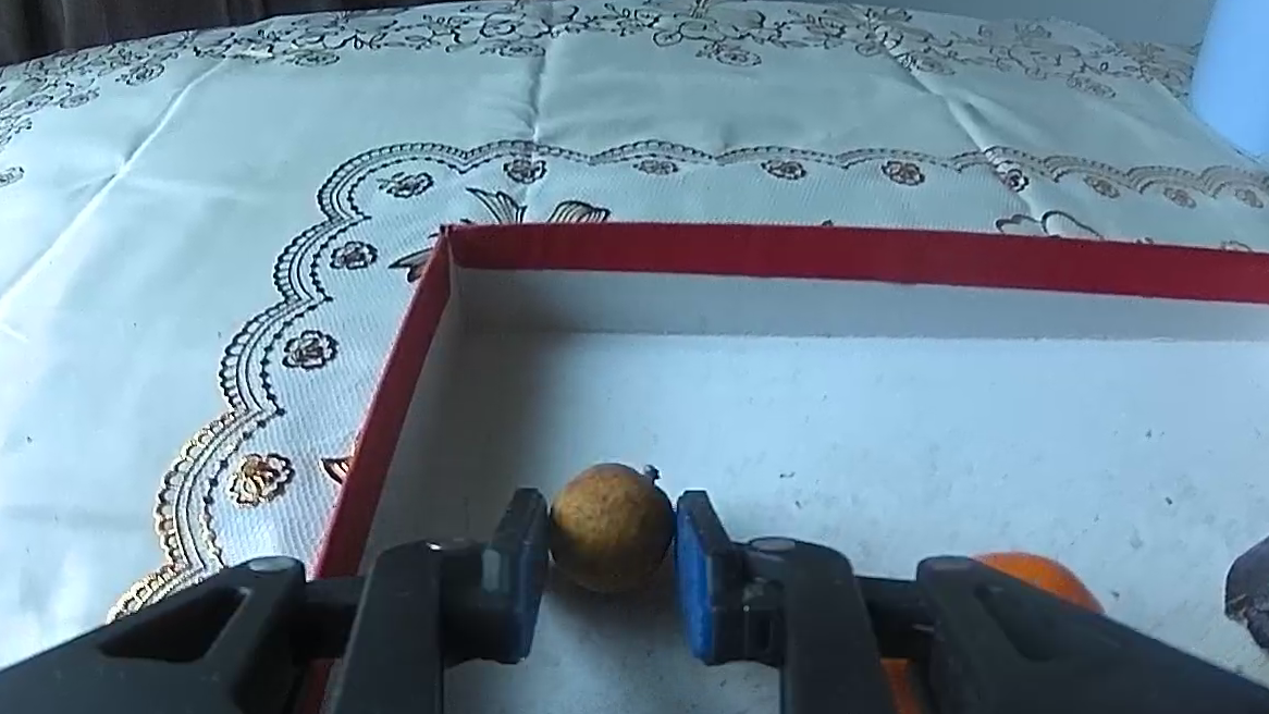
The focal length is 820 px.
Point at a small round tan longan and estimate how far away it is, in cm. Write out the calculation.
Position in the image: (611, 536)
Edges: (608, 592), (614, 464)
Span in the image = sqrt((614 - 608)^2 + (592 - 464)^2) = 128 px
True span: about 2.4 cm
Depth = focal length * true span / span in the image = 820 * 2.4 / 128 = 15.4 cm
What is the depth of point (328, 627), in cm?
9.2
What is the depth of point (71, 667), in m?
0.062
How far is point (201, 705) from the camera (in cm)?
6.1
